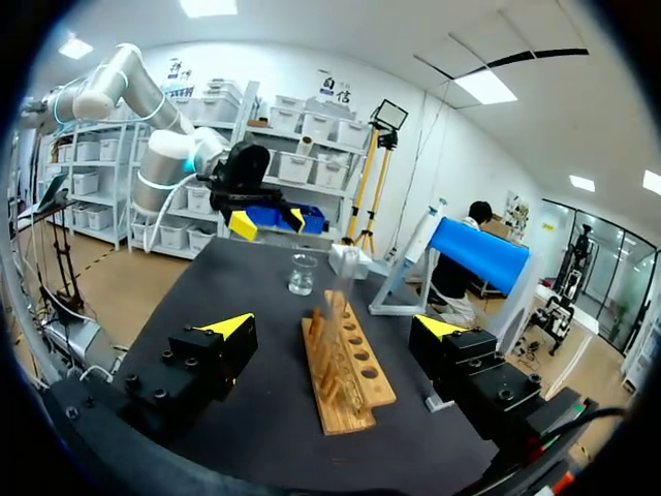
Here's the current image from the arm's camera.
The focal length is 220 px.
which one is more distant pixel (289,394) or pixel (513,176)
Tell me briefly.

Pixel (513,176) is more distant.

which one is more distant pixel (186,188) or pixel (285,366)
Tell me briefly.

Pixel (186,188) is more distant.

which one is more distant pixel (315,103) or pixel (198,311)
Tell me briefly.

Pixel (315,103) is more distant.

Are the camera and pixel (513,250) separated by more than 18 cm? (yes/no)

yes

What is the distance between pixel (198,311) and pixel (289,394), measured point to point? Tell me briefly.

~24.2 cm

